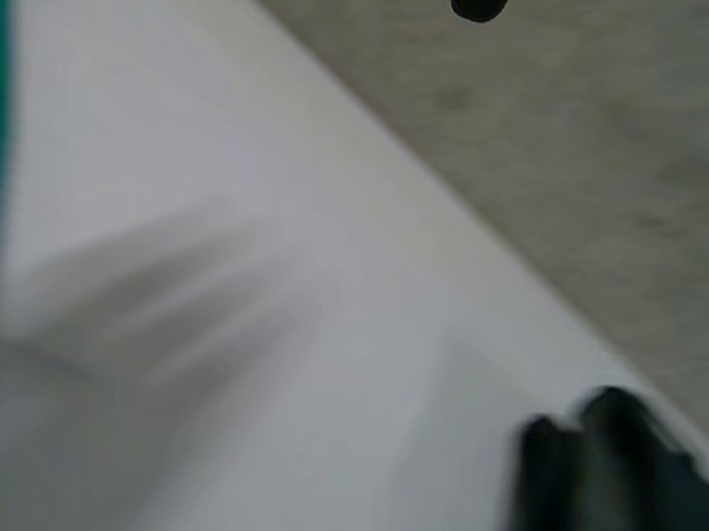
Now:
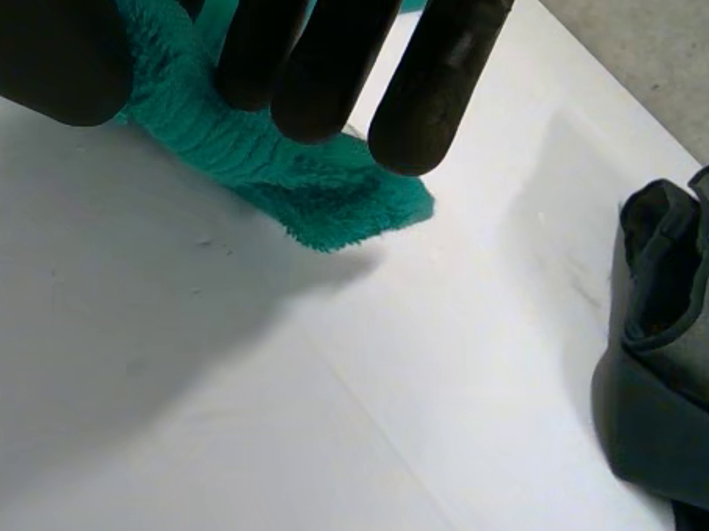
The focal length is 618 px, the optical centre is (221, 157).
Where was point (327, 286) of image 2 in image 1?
out of view
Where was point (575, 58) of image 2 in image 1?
[480, 248]
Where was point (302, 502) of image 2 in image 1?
out of view
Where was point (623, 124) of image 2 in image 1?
[527, 317]
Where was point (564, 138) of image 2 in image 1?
[459, 357]
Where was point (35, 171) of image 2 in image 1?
out of view
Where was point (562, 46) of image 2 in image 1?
[467, 236]
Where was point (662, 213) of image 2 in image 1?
[544, 455]
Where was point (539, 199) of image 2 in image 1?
[424, 448]
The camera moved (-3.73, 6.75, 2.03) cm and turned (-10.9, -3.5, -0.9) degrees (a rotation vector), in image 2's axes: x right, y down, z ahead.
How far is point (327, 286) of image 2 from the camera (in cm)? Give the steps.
Same point in image 1: out of view, so can't triangulate
Depth: about 18.5 cm
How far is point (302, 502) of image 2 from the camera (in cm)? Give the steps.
Same point in image 1: out of view, so can't triangulate
Depth: about 13.9 cm
